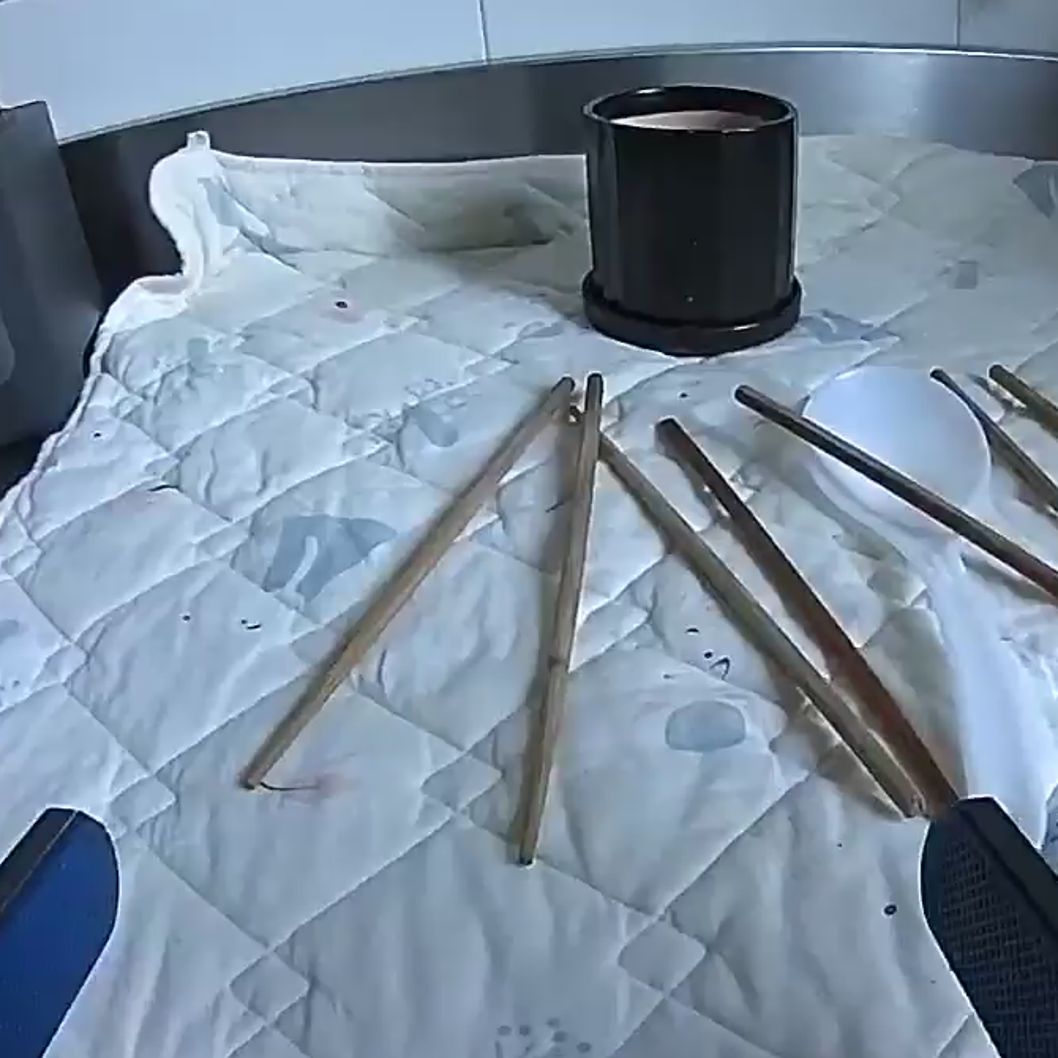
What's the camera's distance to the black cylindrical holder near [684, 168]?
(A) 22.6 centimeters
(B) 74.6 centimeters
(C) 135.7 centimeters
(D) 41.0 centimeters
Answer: (D)
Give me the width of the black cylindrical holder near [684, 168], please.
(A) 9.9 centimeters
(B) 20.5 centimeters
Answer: (A)
